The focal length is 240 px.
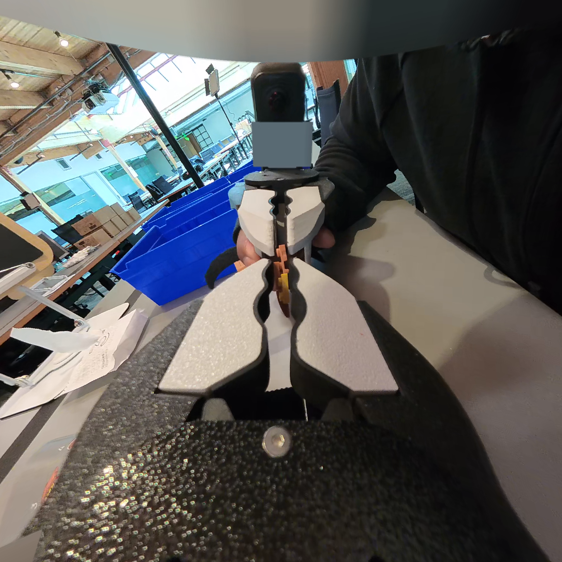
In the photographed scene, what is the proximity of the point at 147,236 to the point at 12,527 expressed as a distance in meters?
0.450

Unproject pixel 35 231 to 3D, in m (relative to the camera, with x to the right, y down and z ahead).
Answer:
(-5.175, -1.039, 4.965)

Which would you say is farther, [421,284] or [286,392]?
[421,284]

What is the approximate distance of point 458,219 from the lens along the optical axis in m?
0.220

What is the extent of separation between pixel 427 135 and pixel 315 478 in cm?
26.4

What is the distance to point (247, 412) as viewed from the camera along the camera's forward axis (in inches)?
7.81

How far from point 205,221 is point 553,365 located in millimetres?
590

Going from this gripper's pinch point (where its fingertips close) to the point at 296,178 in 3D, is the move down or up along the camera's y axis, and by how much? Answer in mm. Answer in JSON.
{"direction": "up", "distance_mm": 81}

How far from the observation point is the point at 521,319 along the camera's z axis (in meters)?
0.169

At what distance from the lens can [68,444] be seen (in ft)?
0.695

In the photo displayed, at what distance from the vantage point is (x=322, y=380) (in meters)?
0.066

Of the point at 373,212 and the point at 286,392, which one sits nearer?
the point at 286,392

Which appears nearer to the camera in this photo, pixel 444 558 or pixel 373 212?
pixel 444 558

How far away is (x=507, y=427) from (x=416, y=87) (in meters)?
0.254

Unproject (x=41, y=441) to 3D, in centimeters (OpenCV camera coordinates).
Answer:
(-30.3, 20.3, 29.9)

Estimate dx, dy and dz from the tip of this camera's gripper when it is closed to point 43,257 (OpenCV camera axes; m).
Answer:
(-0.503, -0.040, 0.357)

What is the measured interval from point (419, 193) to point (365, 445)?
0.296m

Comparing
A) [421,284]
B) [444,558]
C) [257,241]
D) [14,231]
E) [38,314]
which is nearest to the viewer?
[444,558]

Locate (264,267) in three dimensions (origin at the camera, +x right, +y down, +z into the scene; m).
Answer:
(-0.008, -0.007, 0.116)

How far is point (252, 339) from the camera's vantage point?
7.7 centimetres

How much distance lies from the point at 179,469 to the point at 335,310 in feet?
0.213

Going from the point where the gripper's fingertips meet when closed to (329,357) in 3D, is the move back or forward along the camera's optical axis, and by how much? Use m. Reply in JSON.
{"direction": "back", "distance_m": 0.072}

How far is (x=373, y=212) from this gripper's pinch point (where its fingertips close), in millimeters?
289

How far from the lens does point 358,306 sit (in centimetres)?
9.2

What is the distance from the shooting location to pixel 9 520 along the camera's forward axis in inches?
7.37

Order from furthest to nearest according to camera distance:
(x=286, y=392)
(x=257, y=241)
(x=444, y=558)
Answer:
(x=286, y=392) → (x=257, y=241) → (x=444, y=558)

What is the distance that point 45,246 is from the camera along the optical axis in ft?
1.687
